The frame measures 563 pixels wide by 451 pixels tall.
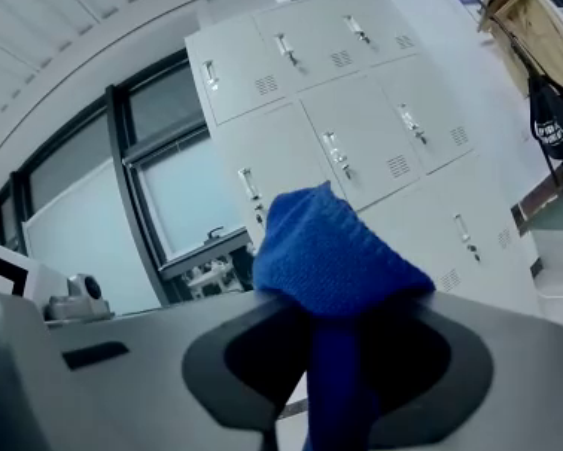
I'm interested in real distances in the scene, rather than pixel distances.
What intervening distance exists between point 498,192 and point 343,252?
94.7cm

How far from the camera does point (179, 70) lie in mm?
1647

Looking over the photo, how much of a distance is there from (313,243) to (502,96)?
199.5 cm

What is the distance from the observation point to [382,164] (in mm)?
658

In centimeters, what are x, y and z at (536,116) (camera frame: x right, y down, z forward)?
(132.0, -51.1, 60.3)

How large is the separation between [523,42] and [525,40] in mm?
44

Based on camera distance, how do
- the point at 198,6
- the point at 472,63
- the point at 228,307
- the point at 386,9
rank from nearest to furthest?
the point at 228,307 → the point at 386,9 → the point at 472,63 → the point at 198,6

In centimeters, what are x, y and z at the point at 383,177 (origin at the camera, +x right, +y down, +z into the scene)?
(32.6, -14.8, 66.1)

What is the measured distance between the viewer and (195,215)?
1.568m

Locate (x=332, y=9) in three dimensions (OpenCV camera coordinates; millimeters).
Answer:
(160, -867, 637)

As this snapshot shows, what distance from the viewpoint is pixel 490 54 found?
914 millimetres

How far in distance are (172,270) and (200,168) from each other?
0.706 m

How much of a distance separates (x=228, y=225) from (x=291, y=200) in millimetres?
1458

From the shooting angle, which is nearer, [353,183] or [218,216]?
[353,183]

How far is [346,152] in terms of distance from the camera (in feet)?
2.202

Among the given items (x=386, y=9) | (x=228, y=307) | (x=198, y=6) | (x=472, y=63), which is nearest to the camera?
(x=228, y=307)

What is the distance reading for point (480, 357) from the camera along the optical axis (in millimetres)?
42

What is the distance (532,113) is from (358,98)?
110.6 cm

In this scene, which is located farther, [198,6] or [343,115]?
[198,6]

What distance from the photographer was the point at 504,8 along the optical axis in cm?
50.4

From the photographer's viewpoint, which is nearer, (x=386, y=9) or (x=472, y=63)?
(x=386, y=9)

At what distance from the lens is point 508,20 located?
56.1 centimetres

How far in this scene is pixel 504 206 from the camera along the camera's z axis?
0.603m
